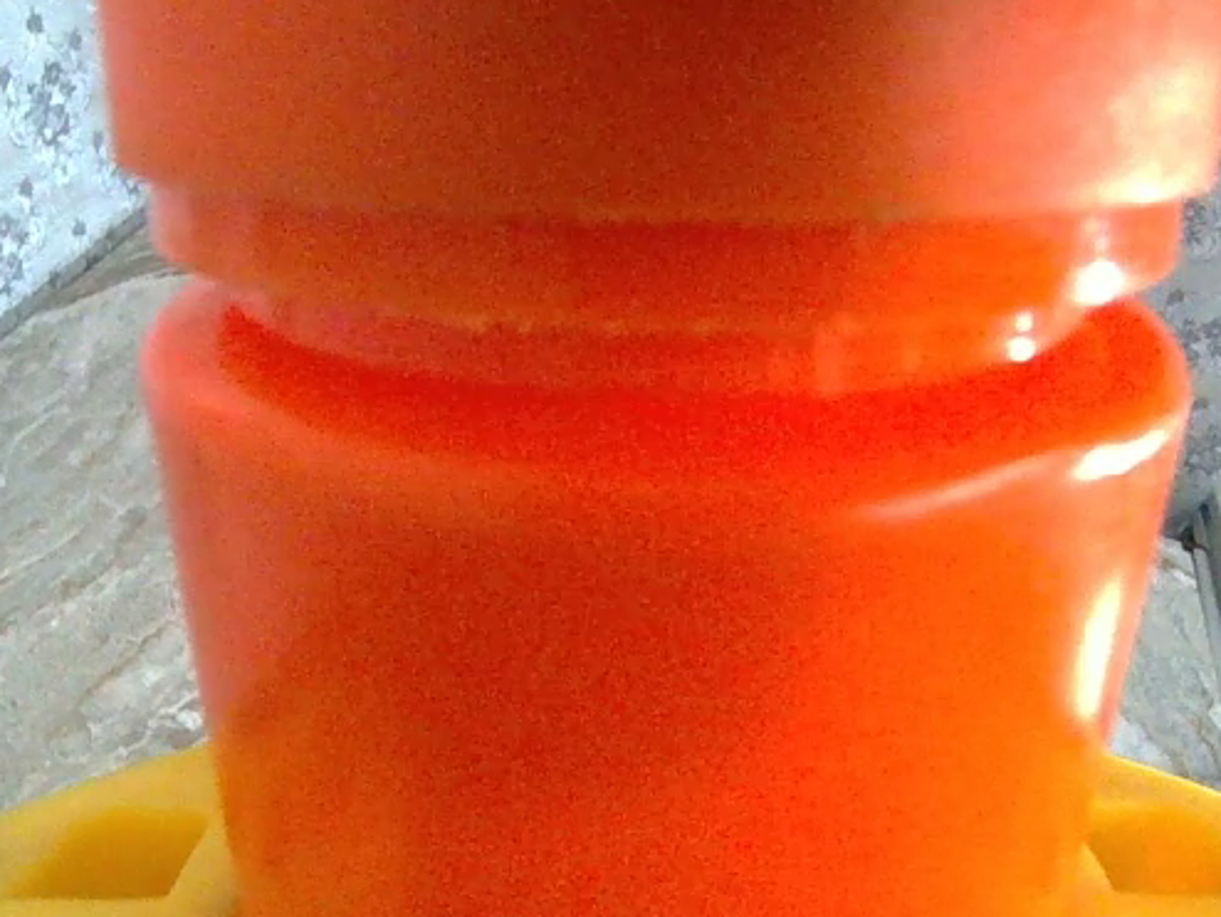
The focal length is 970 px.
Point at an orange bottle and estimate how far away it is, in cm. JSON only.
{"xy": [668, 411], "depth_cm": 4.6}
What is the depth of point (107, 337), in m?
0.547
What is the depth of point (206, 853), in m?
0.065
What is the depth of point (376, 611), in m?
0.046
